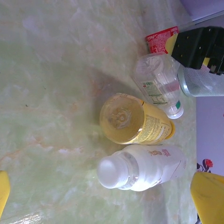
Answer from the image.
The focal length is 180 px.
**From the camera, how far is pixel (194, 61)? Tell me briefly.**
292 mm from the camera.

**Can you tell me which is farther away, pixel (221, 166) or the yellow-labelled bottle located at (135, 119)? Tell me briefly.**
Farther: pixel (221, 166)

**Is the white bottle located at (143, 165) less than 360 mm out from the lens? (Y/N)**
Y

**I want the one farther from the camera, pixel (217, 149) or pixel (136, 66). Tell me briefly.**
That's pixel (217, 149).

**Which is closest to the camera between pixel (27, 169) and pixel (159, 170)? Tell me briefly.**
Pixel (27, 169).

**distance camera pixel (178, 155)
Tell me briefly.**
About 345 mm.

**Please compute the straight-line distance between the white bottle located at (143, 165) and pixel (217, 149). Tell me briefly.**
About 555 mm apart.

